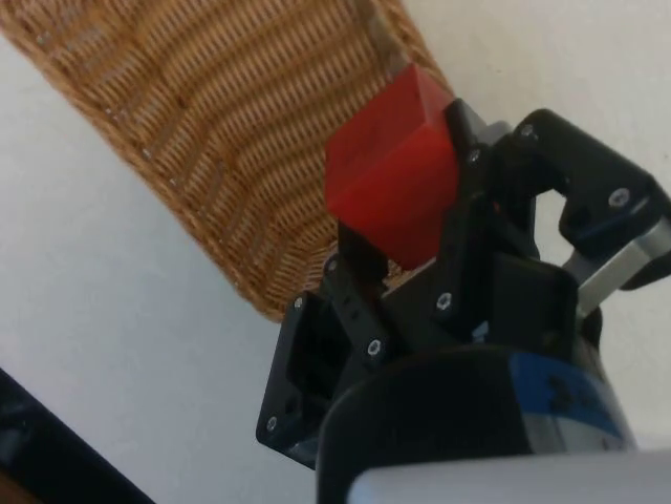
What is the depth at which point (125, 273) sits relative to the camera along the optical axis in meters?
0.52

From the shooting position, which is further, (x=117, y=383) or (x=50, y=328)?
(x=117, y=383)

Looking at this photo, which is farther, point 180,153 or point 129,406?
point 129,406

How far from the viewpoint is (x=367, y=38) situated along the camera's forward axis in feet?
1.24

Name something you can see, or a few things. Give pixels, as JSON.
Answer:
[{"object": "cube", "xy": [389, 166]}]

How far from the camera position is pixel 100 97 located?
1.212 ft

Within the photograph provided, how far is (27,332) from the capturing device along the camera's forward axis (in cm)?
57.4

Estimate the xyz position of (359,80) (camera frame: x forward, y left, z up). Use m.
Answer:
(0.393, -0.013, 0.112)

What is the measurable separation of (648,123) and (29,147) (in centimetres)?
41.8

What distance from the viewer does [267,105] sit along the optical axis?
15.96 inches

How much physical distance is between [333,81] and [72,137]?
0.19m

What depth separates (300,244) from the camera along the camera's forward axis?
476 millimetres

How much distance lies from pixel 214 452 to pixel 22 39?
46.2 cm

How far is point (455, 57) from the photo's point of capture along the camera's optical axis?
394 mm

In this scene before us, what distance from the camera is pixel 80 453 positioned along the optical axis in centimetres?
77.4

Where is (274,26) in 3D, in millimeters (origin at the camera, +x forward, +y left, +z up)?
(374, 37, 138)

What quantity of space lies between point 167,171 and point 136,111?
39mm

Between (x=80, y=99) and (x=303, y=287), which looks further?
(x=303, y=287)
